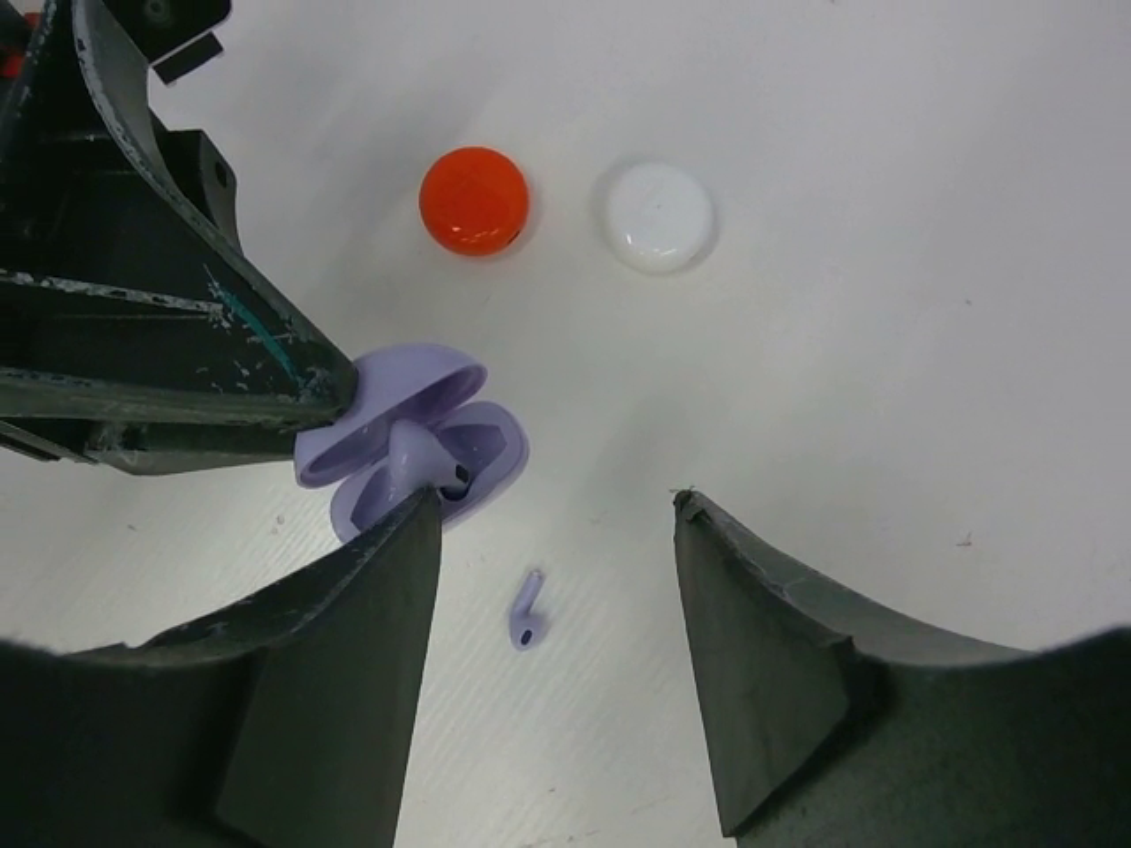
Question: Can you tell whether the white round disc seen at <658, 207> is broader than 91 mm?
Answer: Nope

Question: What's the camera's distance to the white round disc seen at <658, 207>? Tell me briefly.
Answer: The camera is 298 mm from the white round disc seen at <658, 207>.

Question: The purple earbud seen at <527, 626> from the white round disc seen at <658, 207>, distance? Tell me briefly.
Answer: 188 mm

